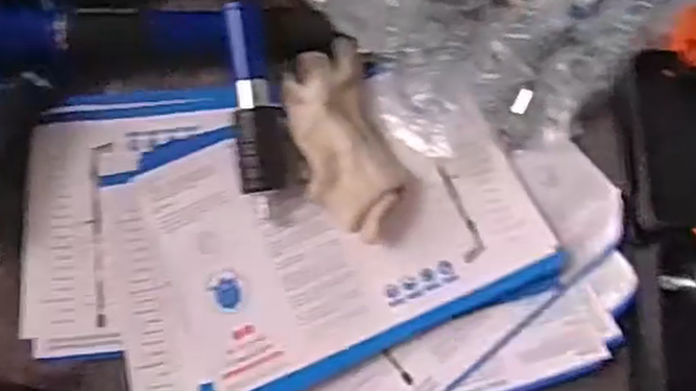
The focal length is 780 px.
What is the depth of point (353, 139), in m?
0.551
